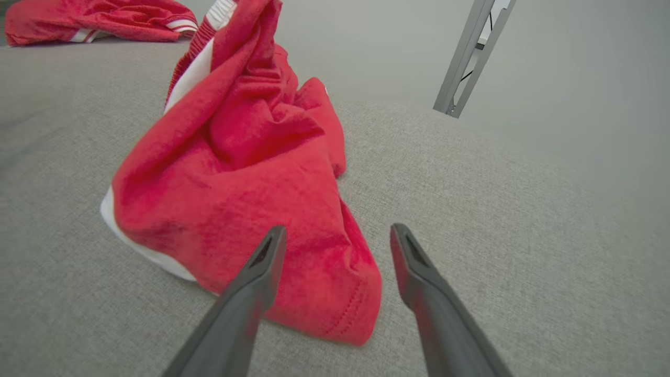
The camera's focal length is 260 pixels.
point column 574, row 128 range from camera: 51 cm
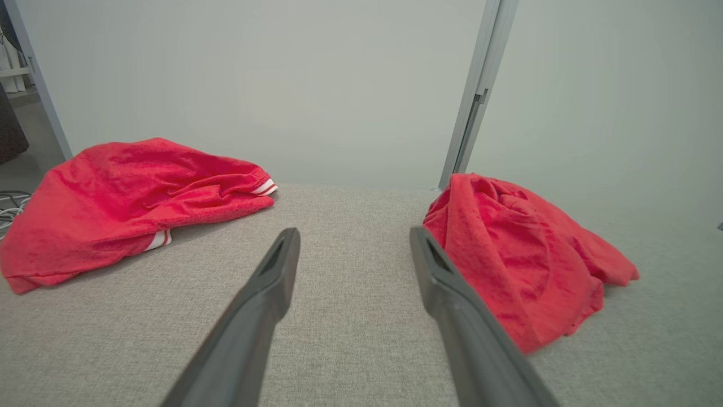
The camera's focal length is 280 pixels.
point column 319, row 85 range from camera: 63 cm
